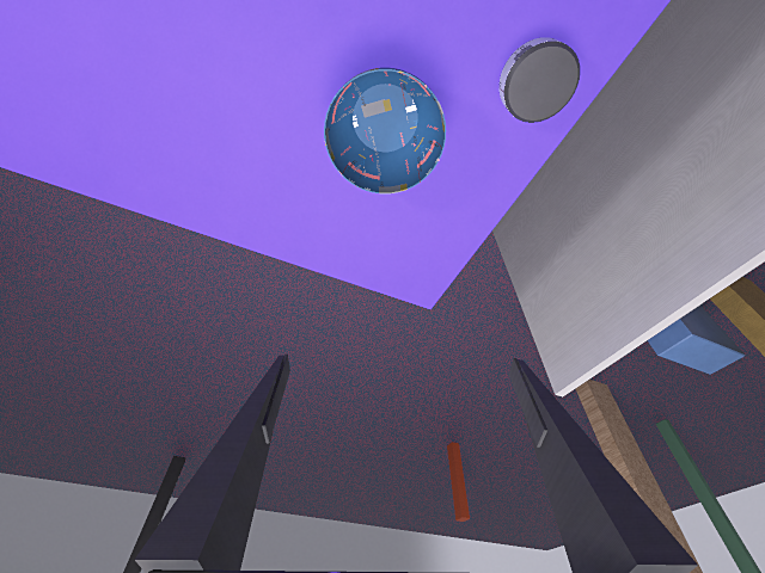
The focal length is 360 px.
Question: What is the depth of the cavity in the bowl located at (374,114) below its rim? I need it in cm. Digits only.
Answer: 7

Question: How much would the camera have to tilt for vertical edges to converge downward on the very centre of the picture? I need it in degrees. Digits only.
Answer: 42

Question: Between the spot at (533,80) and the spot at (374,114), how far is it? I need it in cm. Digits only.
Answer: 19

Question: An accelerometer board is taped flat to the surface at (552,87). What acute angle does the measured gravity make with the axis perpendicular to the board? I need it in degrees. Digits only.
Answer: 0

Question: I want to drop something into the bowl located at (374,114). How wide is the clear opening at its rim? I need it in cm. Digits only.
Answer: 14

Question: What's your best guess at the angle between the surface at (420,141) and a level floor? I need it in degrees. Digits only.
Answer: 56

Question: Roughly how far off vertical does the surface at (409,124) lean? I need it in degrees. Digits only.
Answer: 89

